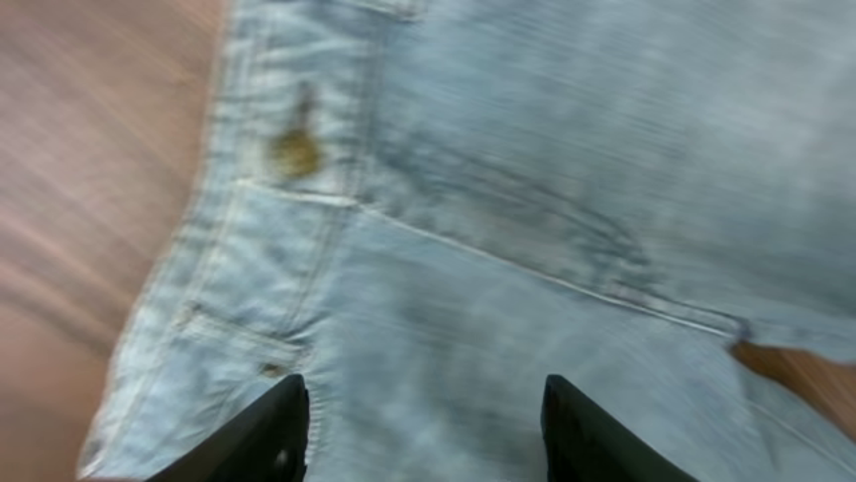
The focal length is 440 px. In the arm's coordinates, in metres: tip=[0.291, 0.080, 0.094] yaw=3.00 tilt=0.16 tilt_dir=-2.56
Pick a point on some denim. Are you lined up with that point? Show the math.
Denim: at (569, 212)
Where the gripper would land: (397, 235)
Error right in the picture ≈ 0.081 m
Error up in the picture ≈ 0.008 m
Picture right, in the arm's axes = (cos(yaw), sin(yaw)) = (cos(3.00), sin(3.00)) = (-0.990, 0.141)
Picture up, in the arm's axes = (-sin(yaw), cos(yaw)) = (-0.141, -0.990)
Move = error right × picture right + error up × picture up = 0.081 × (-0.990, 0.141) + 0.008 × (-0.141, -0.990) = (-0.081, 0.004) m
Goal = tip + move = (0.291, 0.080) + (-0.081, 0.004) = (0.210, 0.084) m
Distance to move = √((-0.081)² + 0.004²) = 0.081 m
Lined up (within 0.02 m)? 0.081 ≥ 0.02, so no
